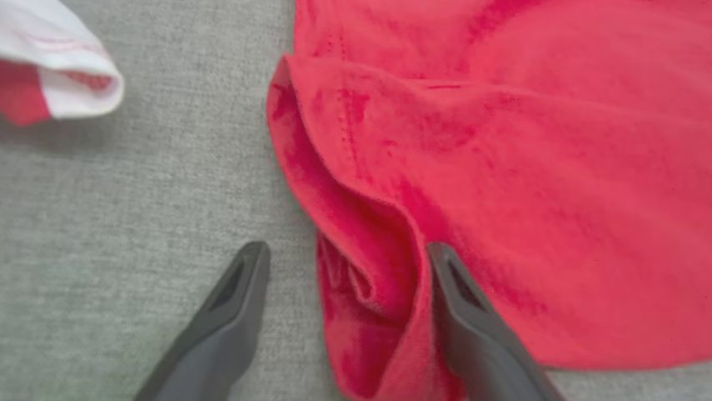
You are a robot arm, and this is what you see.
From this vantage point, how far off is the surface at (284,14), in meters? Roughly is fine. 0.15 meters
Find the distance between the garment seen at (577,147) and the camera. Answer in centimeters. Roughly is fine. 13 centimeters
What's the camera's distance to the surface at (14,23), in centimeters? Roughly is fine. 9 centimeters
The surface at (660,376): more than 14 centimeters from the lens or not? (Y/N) N
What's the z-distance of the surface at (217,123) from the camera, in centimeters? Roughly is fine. 12 centimeters
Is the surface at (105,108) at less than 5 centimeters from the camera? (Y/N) N
